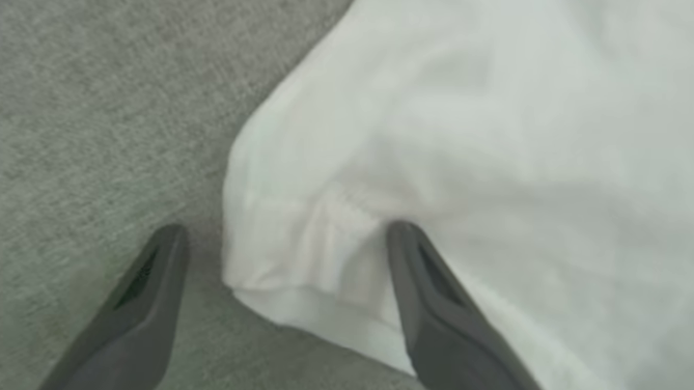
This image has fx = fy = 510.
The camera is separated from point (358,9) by 3.8 inches.
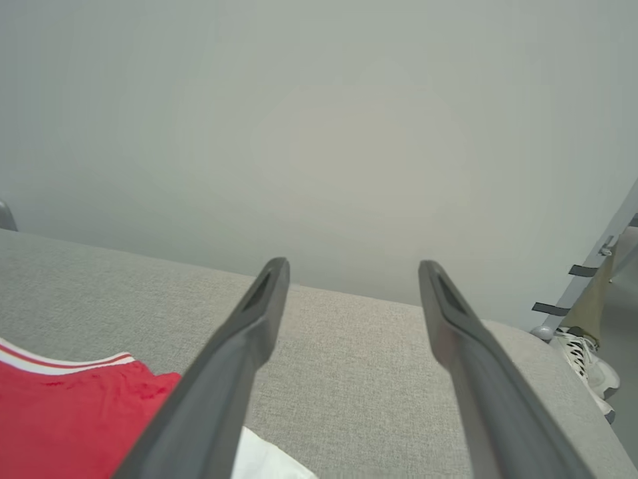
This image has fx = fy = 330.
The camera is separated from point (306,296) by 16.4 inches.
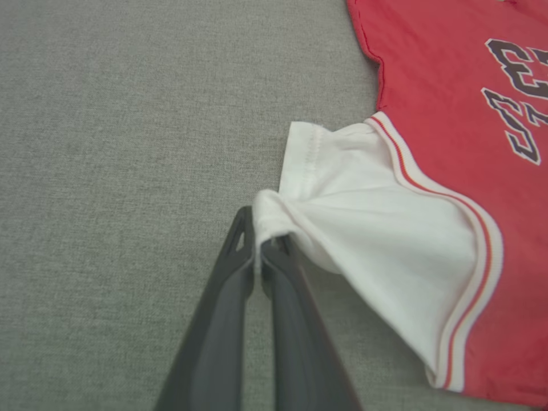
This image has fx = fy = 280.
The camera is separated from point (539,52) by 10.5 inches.
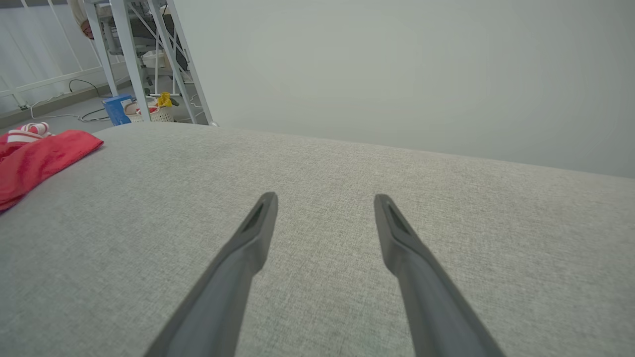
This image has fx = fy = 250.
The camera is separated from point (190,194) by 9.4 inches.
